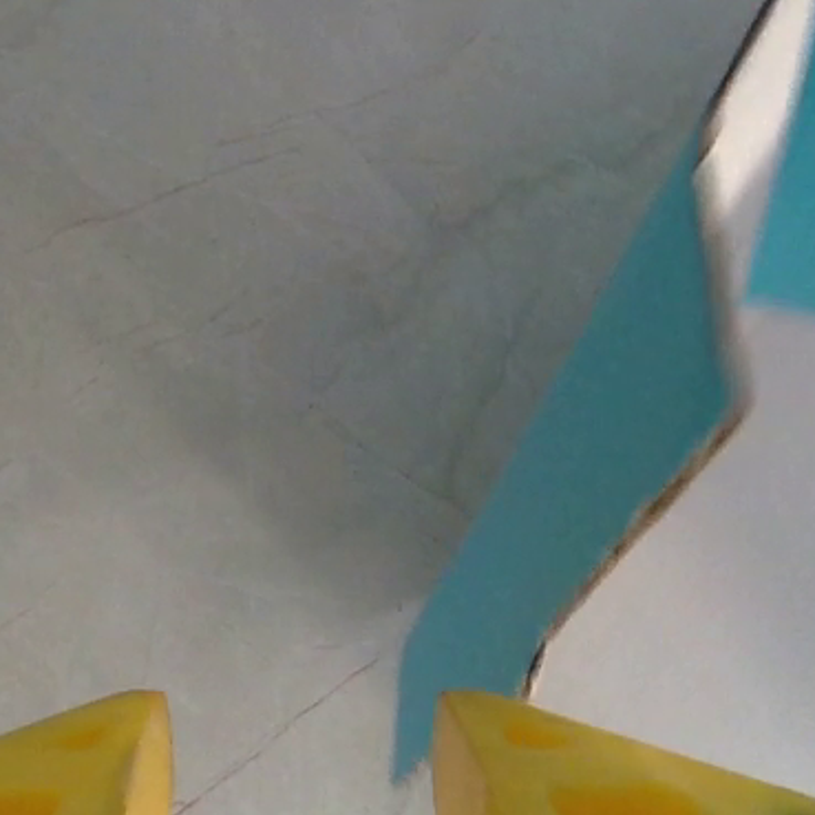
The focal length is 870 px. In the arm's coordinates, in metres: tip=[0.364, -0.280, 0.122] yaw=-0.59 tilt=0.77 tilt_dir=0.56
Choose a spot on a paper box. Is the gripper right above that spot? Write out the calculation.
Paper box: pixel (763, 464)
Spot straight below the gripper: (126, 682)
Offset right in the image: about 0.183 m
Offset up in the image: about 0.055 m
Image right, in the arm's axes = (cos(yaw), sin(yaw)) = (cos(-0.59), sin(-0.59)) = (0.831, -0.556)
Image up, in the arm's axes = (-sin(yaw), cos(yaw)) = (0.556, 0.831)
Move = offset right * image right + offset up * image up = 0.183 * (0.831, -0.556) + 0.055 * (0.556, 0.831) = (0.183, -0.056) m
New position = tip + move = (0.364, -0.280) + (0.183, -0.056) = (0.547, -0.336) m
Distance to move = sqrt(0.183^2 + (-0.056)^2) = 0.191 m
Lined up (within 0.02 m)? 0.191 >= 0.02, so no
